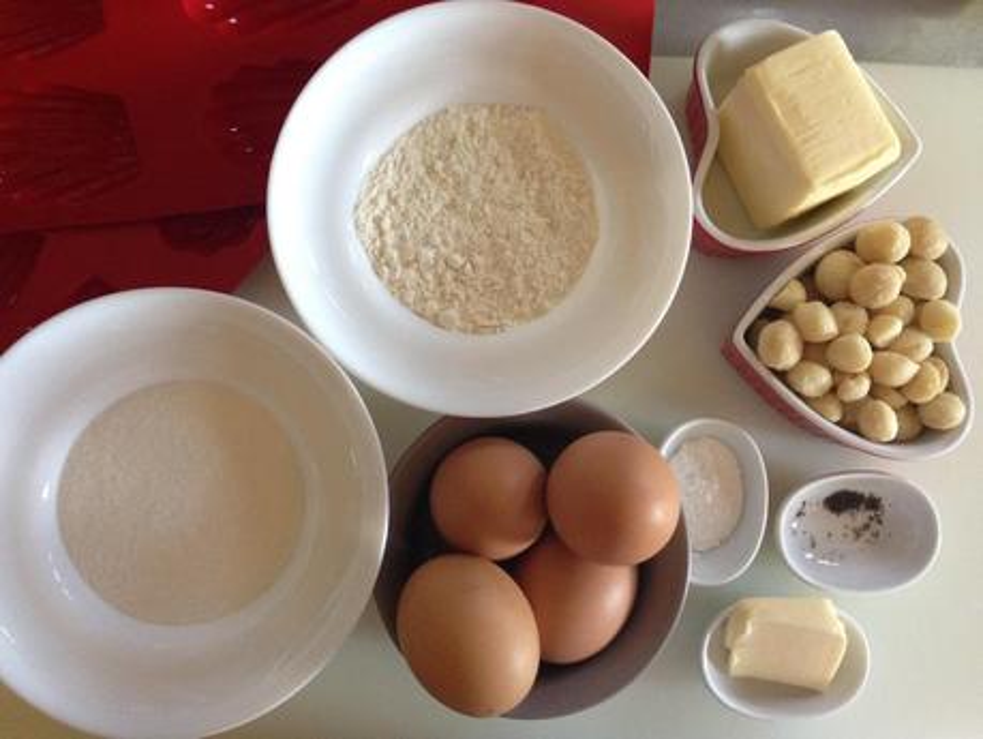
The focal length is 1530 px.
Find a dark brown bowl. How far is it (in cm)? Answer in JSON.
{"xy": [427, 545], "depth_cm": 52.3}
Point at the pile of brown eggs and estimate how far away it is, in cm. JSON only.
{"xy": [530, 562], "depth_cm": 51.0}
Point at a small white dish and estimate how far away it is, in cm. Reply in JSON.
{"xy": [814, 418], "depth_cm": 53.5}
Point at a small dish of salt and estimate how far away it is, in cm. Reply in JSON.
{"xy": [720, 495], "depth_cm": 54.6}
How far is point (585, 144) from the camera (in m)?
0.545
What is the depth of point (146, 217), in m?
0.556
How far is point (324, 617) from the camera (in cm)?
50.2
